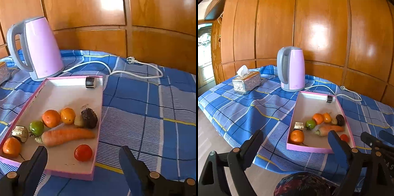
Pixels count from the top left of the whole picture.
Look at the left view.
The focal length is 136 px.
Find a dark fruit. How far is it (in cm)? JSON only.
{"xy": [89, 121], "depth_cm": 25.7}
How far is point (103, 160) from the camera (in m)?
0.223
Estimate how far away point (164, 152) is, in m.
0.212
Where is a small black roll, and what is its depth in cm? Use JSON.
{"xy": [91, 82], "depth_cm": 37.6}
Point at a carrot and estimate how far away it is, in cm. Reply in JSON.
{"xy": [68, 136], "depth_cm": 24.7}
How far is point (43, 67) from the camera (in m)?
0.462
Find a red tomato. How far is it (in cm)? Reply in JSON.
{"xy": [83, 152], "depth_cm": 21.5}
